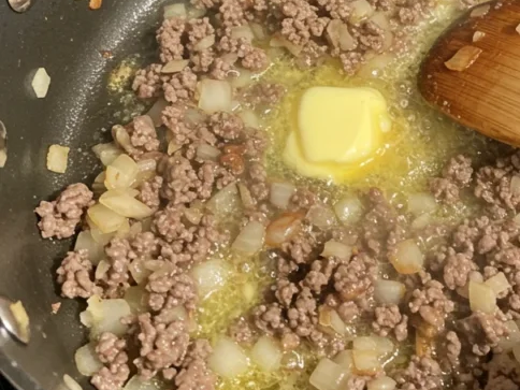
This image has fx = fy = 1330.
**Question:** Determine the physical width of the pat of butter located at (336,131). (Unit: centimetres) Answer in a sentence.
**Answer:** I'd estimate 3.5 cm.

**Question:** What is the depth value of the pat of butter located at (336,131) in centimetres? Answer in a sentence.
**Answer:** Its depth is about 49.5 cm.

